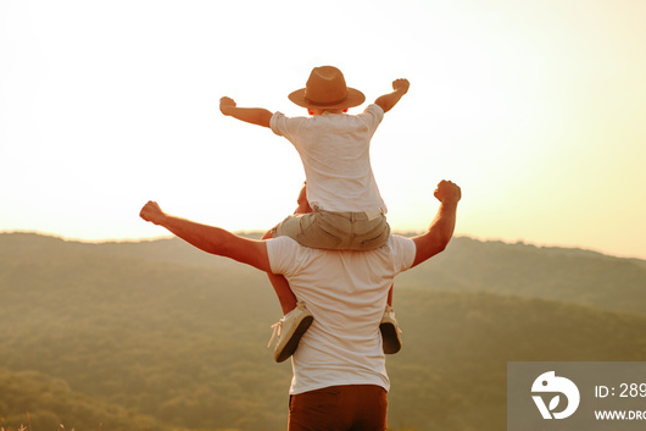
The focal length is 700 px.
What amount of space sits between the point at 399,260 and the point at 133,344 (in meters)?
70.0

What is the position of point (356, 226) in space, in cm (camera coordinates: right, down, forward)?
(16, 5, 341)

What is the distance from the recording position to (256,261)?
11.2 ft

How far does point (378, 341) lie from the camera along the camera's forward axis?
368 centimetres

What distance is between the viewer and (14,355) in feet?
219

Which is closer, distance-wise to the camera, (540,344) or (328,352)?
(328,352)

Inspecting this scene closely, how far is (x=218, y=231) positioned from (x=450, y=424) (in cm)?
5917

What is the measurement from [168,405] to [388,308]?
61578mm

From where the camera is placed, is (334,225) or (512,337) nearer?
(334,225)

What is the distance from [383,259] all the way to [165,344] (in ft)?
231

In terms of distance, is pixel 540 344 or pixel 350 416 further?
pixel 540 344

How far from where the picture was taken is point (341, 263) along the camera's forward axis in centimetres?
355

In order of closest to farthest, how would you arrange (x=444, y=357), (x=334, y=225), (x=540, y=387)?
(x=334, y=225) < (x=540, y=387) < (x=444, y=357)

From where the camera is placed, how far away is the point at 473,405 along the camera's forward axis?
62.0 meters

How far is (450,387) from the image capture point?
209 ft

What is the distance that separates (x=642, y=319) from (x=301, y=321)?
8292 cm

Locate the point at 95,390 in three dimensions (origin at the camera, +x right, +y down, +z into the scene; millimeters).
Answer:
(-20544, 15752, 63212)

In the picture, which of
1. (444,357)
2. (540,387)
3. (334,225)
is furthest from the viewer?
(444,357)

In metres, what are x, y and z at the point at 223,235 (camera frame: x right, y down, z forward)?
(-0.49, 0.10, 3.43)

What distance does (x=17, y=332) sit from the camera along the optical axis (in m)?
70.8

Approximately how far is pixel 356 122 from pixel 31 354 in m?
71.1

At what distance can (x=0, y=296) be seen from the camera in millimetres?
76800

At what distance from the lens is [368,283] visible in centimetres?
361
